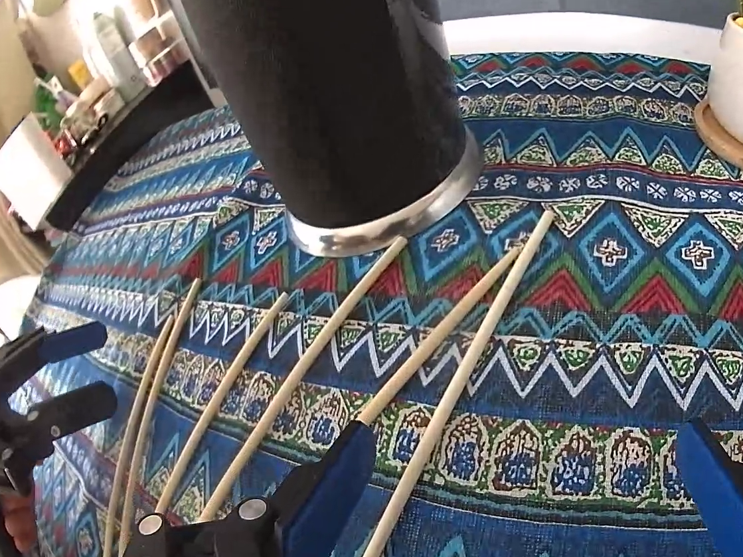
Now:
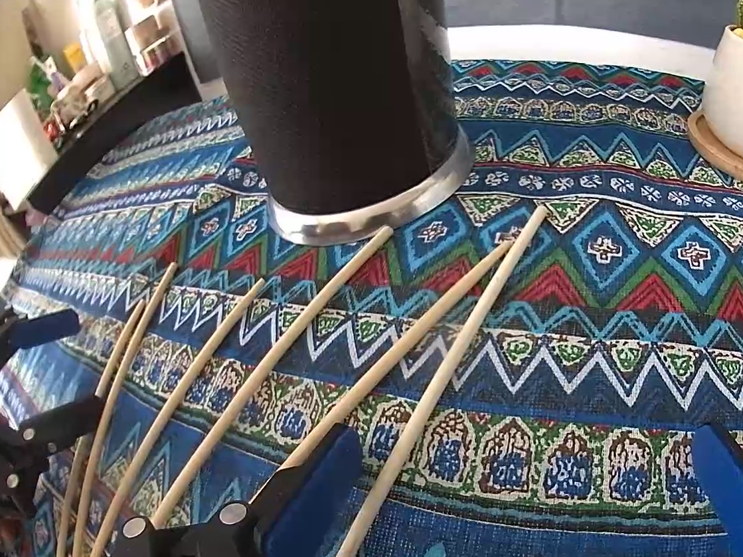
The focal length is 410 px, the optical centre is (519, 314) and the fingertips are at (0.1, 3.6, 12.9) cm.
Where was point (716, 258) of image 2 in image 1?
[720, 257]
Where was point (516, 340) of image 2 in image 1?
[525, 346]
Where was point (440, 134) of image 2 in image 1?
[448, 138]
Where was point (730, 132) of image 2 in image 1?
[736, 123]
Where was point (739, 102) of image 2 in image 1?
out of view
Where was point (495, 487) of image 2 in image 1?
[507, 484]
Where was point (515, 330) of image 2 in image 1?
[524, 336]
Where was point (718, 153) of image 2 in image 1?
[725, 145]
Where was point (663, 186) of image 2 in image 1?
[669, 182]
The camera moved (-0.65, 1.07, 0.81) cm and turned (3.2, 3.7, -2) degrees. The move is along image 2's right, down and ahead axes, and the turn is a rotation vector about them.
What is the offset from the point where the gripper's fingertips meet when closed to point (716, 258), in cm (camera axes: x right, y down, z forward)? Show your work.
In image 1: (720, 257)
Lens distortion: large, but it has little effect on this depth
Without the rotation = (720, 257) rotated by (-3.2, -3.7, 2) degrees = (689, 288)
Shift in y = 288 - 258 = 30 px
Pixels from centre = 288 - 314 = -26 px
Depth = (focal length × move down - pixels from centre × move ahead) / shift = (410 × 1.07 - (-26) × 0.81) / 30 = (438.7 - (-21.06)) / 30 = 459.76 / 30 = 15.3 cm
Right of the camera ≈ 8.1 cm
Down from the camera ≈ -2.3 cm
From the fingertips = (right, down, depth) - fingertips = (8.1, -2.3, 15.3) - (0.1, 3.6, 12.9) = (8.0, -5.9, 2.4) cm
If I closed now, would that point be between the fingertips? no
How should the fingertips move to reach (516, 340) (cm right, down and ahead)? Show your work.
In image 1: (525, 346)
Lens distortion: small
Without the rotation = (525, 346) rotated by (-3.2, -3.7, 2) degrees = (497, 369)
Shift in y = 369 - 340 = 29 px
Pixels from centre = 369 - 314 = 55 px
Depth = (focal length × move down - pixels from centre × move ahead) / shift = (410 × 1.07 - 55 × 0.81) / 29 = (438.7 - 44.55) / 29 = 394.15 / 29 = 13.6 cm
Right of the camera = (x - centre x) × depth / focal length = (516 - 519) × 13.6 / 410 = -0.1 cm
Down from the camera = (y - centre y) × depth / focal length = (340 - 314) × 13.6 / 410 = 0.9 cm
From the fingertips = (right, down, depth) - fingertips = (-0.1, 0.9, 13.6) - (0.1, 3.6, 12.9) = (-0.2, -2.7, 0.7) cm
If I closed now, would that point be between the fingertips? no
